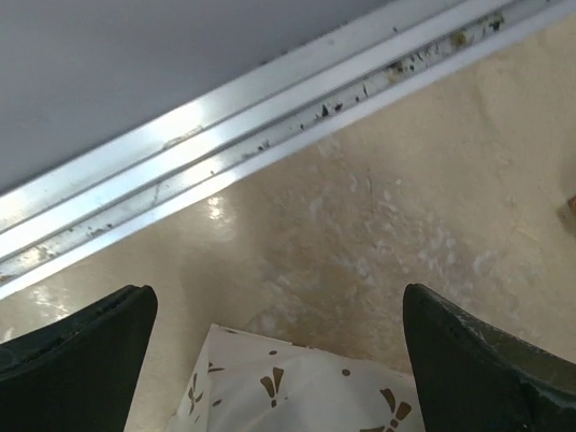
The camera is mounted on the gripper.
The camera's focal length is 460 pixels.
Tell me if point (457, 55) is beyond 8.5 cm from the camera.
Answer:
yes
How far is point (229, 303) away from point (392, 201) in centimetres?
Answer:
7.5 cm
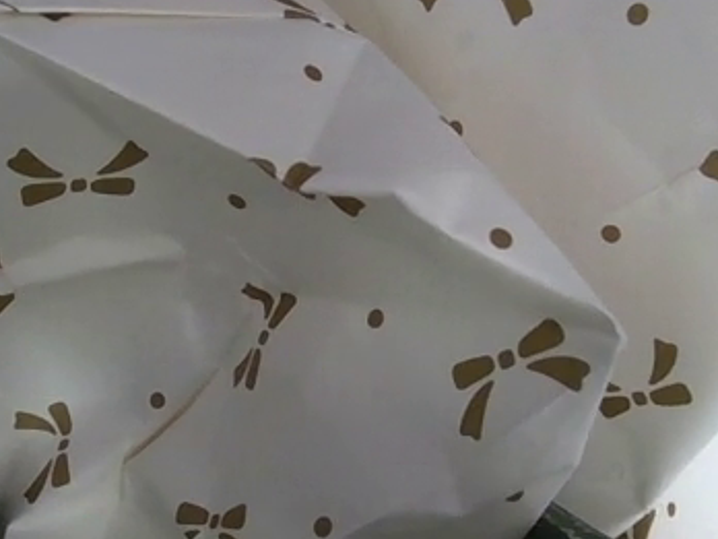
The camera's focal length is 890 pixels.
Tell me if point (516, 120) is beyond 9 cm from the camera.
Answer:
yes
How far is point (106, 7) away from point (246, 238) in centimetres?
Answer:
3.6 cm
